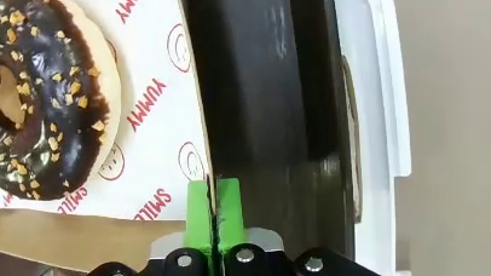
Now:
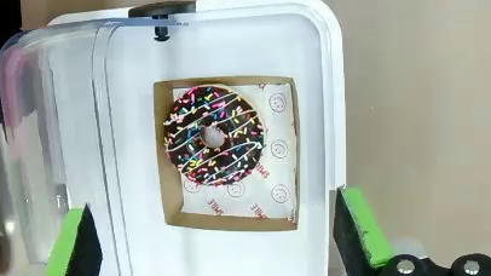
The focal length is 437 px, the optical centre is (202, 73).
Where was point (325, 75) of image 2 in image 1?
[380, 50]
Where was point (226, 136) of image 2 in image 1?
hidden
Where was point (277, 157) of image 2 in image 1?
hidden
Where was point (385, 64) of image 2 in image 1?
[443, 34]
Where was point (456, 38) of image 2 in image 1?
out of view
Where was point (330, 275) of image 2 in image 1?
[398, 268]
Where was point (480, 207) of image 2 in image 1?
out of view
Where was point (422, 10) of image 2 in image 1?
out of view
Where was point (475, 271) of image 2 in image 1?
on the gripper
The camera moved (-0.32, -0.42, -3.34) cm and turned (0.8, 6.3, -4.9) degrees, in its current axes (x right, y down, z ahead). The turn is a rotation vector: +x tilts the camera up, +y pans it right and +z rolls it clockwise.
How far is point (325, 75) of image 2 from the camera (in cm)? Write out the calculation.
Match in image 1: (380, 50)
Lens distortion: too large to triangulate
Depth ≈ 36.9 cm
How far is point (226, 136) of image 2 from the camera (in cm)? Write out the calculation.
Match in image 1: hidden, so can't triangulate
Depth ≈ 37.7 cm
